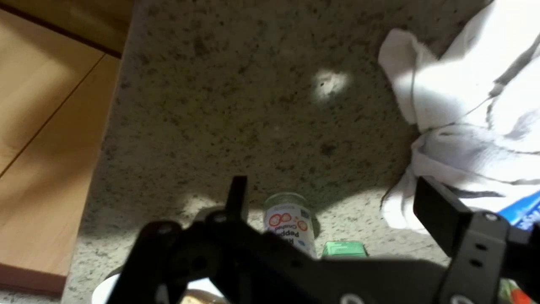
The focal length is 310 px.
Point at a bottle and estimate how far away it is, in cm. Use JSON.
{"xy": [291, 223], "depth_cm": 26.7}
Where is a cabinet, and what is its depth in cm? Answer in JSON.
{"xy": [50, 139], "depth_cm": 67.5}
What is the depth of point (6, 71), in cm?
71.7
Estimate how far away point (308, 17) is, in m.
0.192
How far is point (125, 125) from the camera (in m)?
0.239
